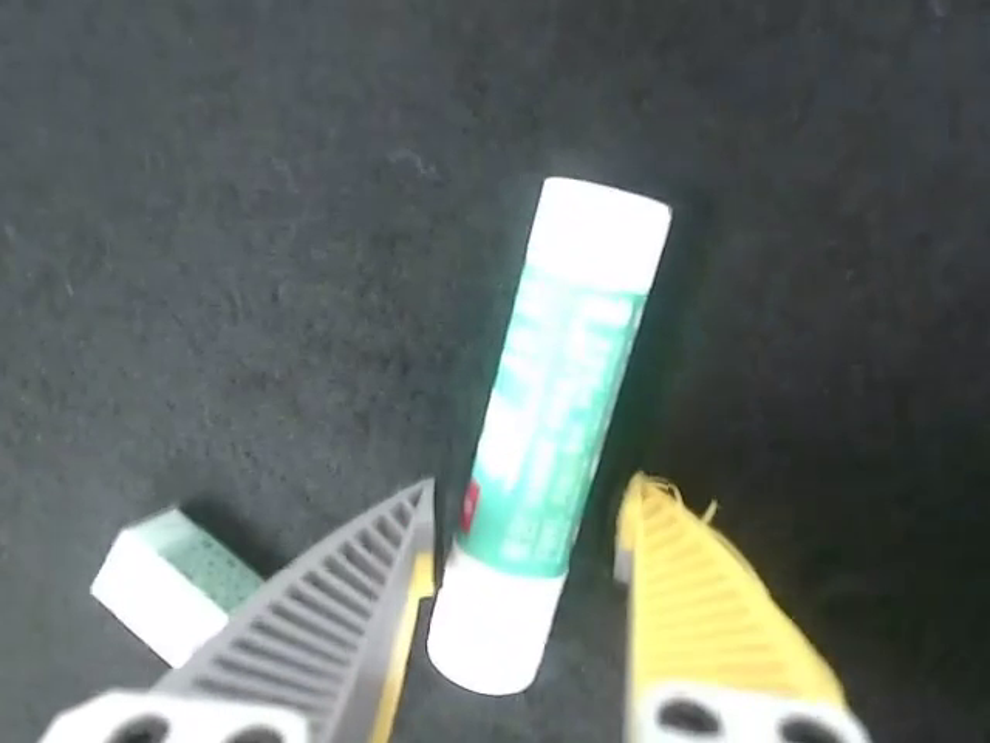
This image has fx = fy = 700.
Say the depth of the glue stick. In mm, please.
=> 123 mm
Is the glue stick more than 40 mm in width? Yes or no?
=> no
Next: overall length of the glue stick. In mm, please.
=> 96 mm
